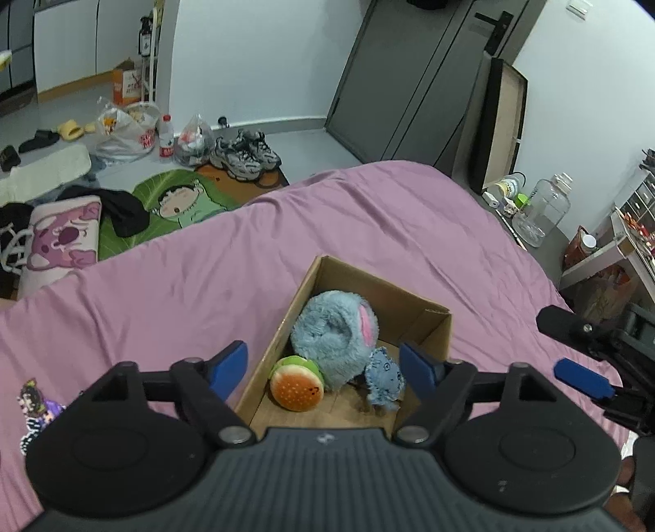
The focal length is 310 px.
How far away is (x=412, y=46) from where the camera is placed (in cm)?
101.1

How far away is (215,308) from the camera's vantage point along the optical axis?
0.327 meters

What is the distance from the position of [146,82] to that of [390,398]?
158.9 cm

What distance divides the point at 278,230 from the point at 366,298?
0.166 m

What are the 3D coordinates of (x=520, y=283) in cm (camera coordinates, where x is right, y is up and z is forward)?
(38.4, -2.1, 50.8)

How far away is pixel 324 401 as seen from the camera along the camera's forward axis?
0.293 m

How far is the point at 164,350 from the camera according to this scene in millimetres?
277

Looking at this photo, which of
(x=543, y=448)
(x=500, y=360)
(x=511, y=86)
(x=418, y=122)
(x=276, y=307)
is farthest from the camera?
(x=418, y=122)

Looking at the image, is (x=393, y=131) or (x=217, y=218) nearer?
(x=217, y=218)

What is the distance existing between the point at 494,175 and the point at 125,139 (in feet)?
4.386

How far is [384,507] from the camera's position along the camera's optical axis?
0.040 meters

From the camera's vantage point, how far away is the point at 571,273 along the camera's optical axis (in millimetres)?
641

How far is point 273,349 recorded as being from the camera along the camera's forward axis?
237 millimetres

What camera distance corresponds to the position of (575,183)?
75.7cm

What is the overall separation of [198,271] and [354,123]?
1.384m

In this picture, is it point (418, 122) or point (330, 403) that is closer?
point (330, 403)

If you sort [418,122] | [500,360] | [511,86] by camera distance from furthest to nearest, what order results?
[418,122] > [511,86] > [500,360]

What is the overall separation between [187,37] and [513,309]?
1.275 metres

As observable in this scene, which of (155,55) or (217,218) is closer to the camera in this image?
(217,218)

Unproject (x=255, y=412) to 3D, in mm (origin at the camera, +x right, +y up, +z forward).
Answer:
(-65, -132, 263)

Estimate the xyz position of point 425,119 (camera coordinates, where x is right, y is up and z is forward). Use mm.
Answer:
(435, 659, 1142)

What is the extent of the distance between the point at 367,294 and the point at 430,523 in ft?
0.916

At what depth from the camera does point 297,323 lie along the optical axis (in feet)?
0.943
